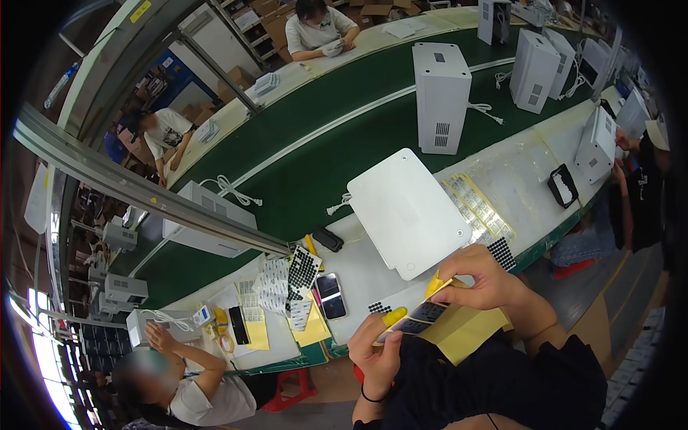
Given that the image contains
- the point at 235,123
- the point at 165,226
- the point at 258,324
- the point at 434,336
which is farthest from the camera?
the point at 235,123

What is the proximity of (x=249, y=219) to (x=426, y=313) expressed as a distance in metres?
0.80

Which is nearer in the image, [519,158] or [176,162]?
[519,158]

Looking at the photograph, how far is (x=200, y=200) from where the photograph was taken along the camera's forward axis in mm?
587

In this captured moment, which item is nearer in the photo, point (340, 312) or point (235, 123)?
point (340, 312)

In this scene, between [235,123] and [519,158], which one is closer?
[519,158]

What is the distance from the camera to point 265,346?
69.1 cm

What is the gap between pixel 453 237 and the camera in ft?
1.01

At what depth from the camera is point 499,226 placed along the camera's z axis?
1.918 ft

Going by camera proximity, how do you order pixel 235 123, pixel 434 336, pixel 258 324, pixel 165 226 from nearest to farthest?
pixel 434 336
pixel 165 226
pixel 258 324
pixel 235 123

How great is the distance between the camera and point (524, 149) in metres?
0.60

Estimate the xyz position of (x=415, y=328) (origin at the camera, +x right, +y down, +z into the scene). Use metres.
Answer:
(0.085, 0.123, 0.223)

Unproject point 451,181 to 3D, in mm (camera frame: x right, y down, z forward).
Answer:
(366, -135, 666)

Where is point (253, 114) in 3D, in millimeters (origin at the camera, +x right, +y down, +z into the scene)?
(-511, -627, 1106)

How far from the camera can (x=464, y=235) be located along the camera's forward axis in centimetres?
30.5

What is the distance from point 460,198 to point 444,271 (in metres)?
0.55

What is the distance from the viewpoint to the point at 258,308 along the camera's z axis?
739 millimetres

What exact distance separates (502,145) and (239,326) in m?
1.23

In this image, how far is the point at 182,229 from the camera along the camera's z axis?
56.4cm

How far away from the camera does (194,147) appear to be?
1.22 m

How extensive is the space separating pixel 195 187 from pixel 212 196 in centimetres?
7.9

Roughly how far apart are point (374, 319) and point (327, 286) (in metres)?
0.48

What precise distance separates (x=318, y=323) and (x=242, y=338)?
34.0 cm
